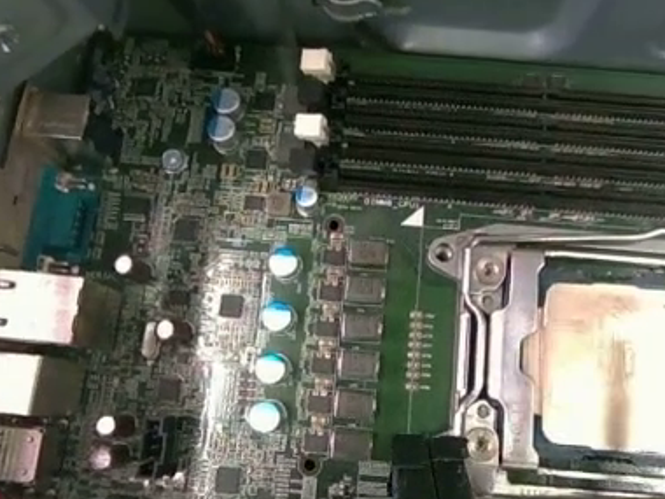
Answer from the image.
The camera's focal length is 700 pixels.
Comparing the point at 324,46 with the point at 25,480, the object at greater depth is the point at 324,46.
The z-distance from the camera to the point at 382,270 is 19.8 centimeters.
The depth of the cpu cover @ 618,277 is 19.3 centimeters.
From the point at 382,270 to the cpu cover @ 618,277 it is 6.7 centimeters.
The image puts the point at 112,398 at a depth of 19.7 centimeters.
